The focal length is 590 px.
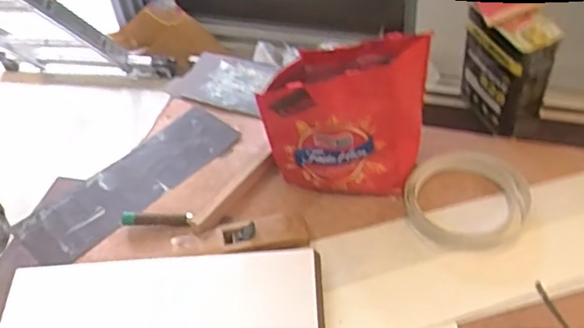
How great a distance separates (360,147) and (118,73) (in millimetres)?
1183

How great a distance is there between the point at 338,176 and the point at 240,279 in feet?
0.867

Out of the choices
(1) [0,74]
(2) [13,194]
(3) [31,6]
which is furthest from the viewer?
(1) [0,74]

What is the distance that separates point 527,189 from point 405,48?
33.3 cm

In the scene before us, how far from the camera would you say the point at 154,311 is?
899 millimetres

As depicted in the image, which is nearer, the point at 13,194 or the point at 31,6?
the point at 31,6

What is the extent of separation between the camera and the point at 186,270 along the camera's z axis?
0.928m

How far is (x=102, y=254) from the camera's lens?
1050 millimetres

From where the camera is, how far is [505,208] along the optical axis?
102.5 centimetres

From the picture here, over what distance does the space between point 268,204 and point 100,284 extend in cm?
33.8

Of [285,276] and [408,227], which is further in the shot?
[408,227]

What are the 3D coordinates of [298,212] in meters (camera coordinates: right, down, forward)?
(0.012, 0.086, 1.046)

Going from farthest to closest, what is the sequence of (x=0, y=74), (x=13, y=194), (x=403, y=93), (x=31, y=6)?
1. (x=0, y=74)
2. (x=13, y=194)
3. (x=31, y=6)
4. (x=403, y=93)

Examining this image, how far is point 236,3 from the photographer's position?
2.188 m

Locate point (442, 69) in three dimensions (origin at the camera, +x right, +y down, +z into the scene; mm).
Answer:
(417, -263, 1627)

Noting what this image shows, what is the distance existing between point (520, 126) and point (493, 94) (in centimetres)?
8.2

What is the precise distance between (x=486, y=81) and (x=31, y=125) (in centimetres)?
142.4

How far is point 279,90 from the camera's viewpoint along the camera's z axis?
0.921 meters

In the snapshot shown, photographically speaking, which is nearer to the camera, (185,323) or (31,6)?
(185,323)

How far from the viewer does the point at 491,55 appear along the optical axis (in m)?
1.088

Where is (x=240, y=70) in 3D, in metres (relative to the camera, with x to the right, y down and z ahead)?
(-0.121, -0.220, 1.387)

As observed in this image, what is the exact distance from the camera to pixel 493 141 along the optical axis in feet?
3.810

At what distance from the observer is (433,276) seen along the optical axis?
0.936m
